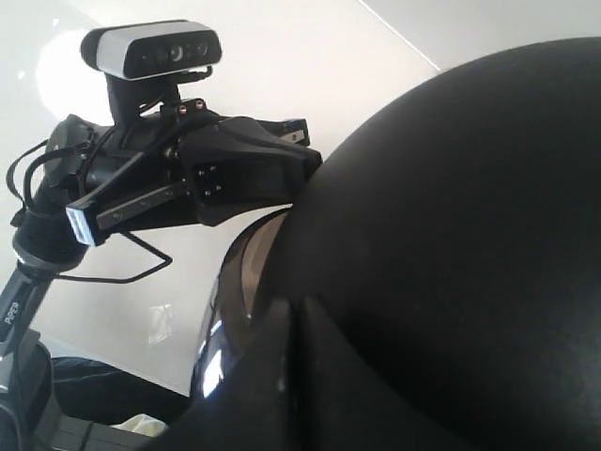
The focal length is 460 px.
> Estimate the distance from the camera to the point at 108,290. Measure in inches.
29.2
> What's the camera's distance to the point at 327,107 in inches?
38.3
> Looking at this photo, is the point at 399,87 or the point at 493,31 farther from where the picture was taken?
point at 399,87
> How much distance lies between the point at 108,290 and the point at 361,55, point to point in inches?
26.3
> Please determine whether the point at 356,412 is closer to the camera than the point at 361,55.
Yes
